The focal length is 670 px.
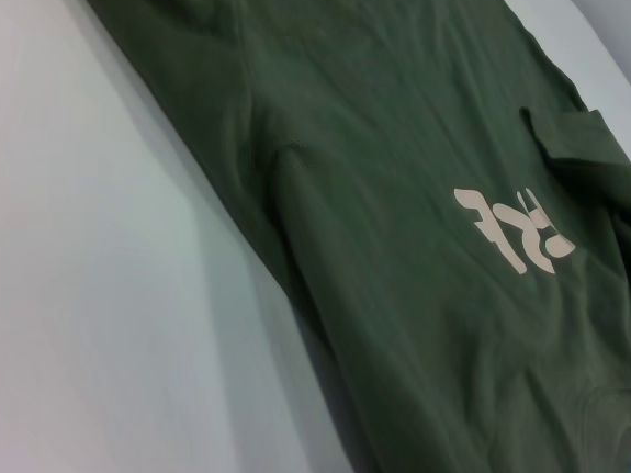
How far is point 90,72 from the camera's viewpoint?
0.716 ft

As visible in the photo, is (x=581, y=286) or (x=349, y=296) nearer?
(x=349, y=296)

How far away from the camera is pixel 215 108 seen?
9.46 inches

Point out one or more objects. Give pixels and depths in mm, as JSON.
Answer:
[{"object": "shirt", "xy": [395, 131], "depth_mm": 340}]

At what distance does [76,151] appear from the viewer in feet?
0.650

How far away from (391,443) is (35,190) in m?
0.127

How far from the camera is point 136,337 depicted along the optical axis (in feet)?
0.591

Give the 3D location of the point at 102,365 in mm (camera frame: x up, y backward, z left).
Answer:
(-33, -169, 54)

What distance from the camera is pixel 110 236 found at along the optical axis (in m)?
0.191

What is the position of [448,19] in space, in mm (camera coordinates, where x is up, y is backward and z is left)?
(154, -478, -94)

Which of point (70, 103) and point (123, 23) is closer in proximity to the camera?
point (70, 103)

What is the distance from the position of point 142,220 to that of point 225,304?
3.6cm

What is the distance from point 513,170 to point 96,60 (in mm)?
276

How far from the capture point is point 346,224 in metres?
0.267

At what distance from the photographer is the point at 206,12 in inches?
10.96

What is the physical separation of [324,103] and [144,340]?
0.163 m

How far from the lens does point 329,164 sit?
284 millimetres

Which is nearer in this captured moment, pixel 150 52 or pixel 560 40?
pixel 150 52
